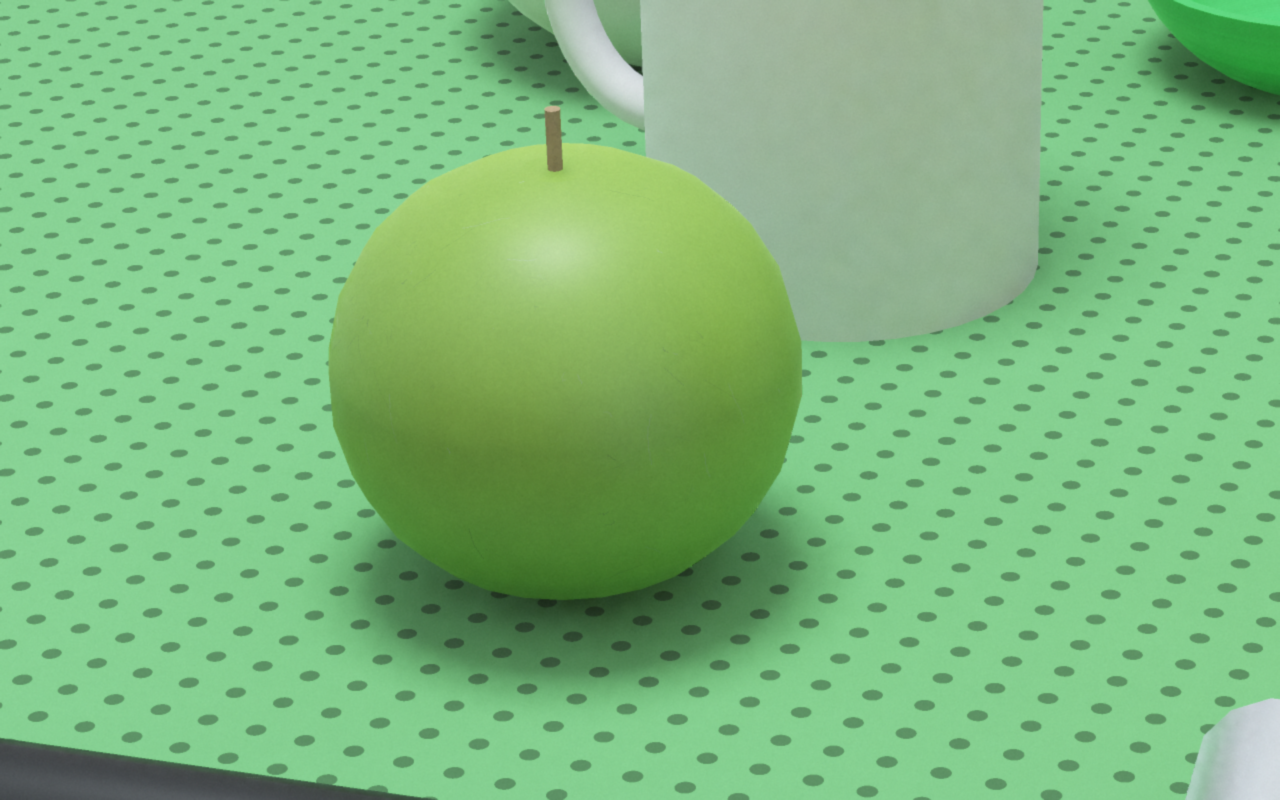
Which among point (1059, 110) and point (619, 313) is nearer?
point (619, 313)

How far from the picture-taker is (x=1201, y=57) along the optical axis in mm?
727

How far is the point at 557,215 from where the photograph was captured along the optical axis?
1.664ft

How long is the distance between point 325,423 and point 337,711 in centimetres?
10.1

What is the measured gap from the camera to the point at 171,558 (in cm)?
55.7

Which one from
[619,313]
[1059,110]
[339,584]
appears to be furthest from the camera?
[1059,110]

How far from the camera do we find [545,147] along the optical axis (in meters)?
0.53

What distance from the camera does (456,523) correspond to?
51.0 cm

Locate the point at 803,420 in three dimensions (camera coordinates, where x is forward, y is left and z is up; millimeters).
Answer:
(595, -30, -4)

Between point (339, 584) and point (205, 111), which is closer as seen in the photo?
point (339, 584)

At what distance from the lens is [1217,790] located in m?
0.44

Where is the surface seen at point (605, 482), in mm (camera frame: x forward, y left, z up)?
(502, 5, -13)

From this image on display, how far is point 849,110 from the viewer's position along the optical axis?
0.60 m

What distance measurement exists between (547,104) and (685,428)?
250 mm

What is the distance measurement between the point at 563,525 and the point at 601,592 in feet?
0.07

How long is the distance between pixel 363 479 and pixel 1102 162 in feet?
0.77

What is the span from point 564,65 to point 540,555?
273 mm

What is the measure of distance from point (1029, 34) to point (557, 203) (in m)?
0.14

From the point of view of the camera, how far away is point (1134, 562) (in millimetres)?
544

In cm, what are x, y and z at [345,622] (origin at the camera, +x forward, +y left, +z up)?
(53.5, 4.8, -3.6)

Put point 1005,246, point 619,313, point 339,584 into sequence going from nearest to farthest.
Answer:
point 619,313
point 339,584
point 1005,246

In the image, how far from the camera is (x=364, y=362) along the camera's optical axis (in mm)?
512

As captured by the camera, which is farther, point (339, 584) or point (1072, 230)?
point (1072, 230)
